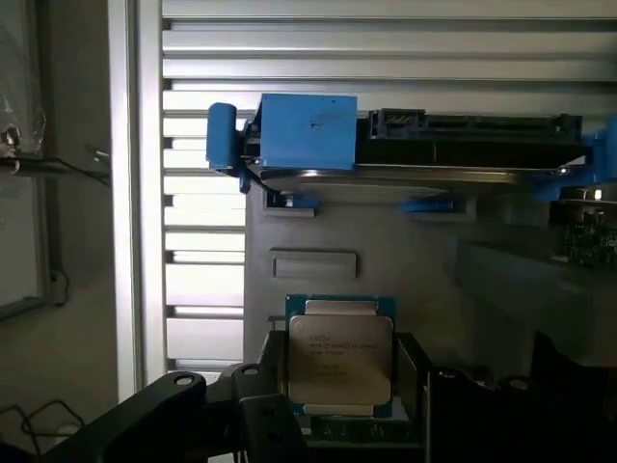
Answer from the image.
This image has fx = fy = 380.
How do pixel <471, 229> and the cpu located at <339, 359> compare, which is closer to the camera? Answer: The cpu located at <339, 359> is closest.
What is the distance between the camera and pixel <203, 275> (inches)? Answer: Estimated at 10.6 in.
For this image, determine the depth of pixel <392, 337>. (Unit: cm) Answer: Close to 14.2 cm.
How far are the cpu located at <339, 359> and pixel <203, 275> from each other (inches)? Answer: Somewhere around 6.2 in.
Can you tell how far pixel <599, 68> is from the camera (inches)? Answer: Around 9.9 in.
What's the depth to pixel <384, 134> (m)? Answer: The camera is 0.108 m from pixel <384, 134>.
